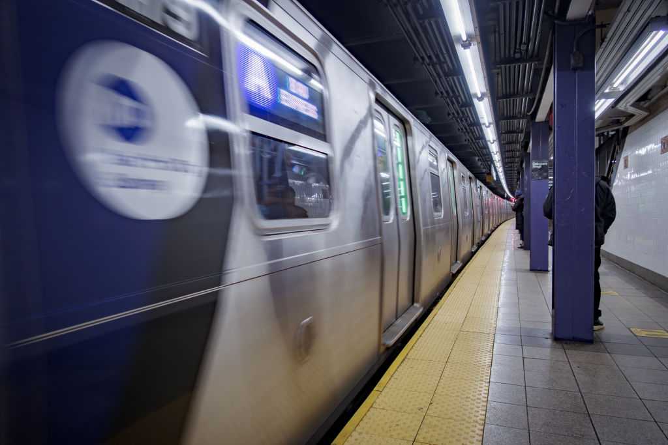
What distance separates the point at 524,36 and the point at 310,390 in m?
4.80

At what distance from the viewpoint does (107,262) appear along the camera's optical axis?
1.09m

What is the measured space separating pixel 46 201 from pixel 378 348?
281 cm

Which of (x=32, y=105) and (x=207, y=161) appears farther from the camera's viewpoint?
(x=207, y=161)

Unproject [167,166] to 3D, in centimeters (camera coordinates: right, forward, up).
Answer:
(-51, 132, 17)

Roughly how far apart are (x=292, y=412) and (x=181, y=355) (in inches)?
34.7

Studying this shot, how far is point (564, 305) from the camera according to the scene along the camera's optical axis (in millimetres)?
4164

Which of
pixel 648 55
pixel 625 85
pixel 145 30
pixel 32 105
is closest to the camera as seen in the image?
pixel 32 105

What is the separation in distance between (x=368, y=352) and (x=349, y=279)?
768 mm

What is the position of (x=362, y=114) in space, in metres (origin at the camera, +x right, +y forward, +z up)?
(0.21, 3.15, 0.80)

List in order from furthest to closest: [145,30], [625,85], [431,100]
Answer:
[431,100] > [625,85] > [145,30]

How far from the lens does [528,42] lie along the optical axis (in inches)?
206

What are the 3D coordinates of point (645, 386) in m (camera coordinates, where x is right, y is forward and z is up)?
(2.32, 3.18, -1.22)

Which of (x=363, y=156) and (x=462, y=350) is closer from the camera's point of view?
(x=363, y=156)

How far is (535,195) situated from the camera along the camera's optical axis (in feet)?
27.2

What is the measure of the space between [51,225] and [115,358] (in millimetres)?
378

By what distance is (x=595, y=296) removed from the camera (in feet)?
15.1

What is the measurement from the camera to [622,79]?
217 inches

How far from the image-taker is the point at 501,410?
2.81 metres

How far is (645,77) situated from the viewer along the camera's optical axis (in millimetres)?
5953

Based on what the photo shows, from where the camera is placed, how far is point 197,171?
1.43m

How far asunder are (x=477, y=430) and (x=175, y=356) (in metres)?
1.99
